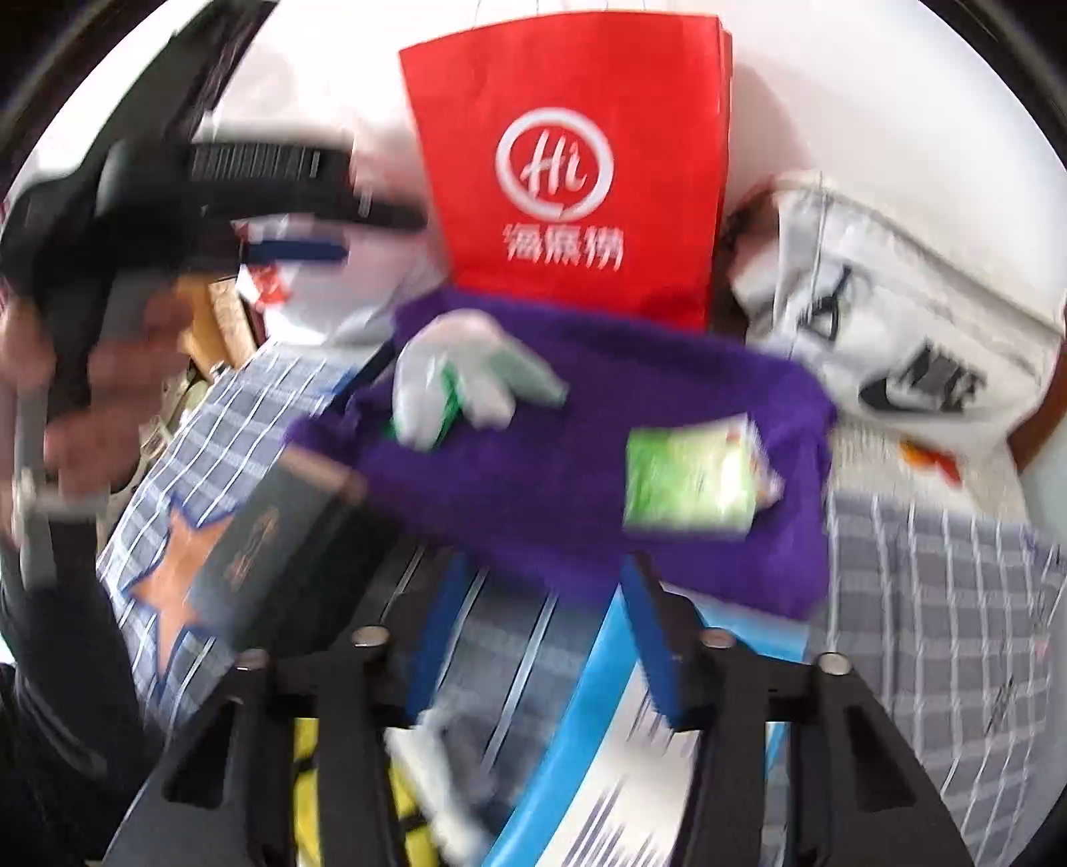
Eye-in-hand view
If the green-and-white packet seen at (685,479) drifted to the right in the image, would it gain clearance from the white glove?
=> yes
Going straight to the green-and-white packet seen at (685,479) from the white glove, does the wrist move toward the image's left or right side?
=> right
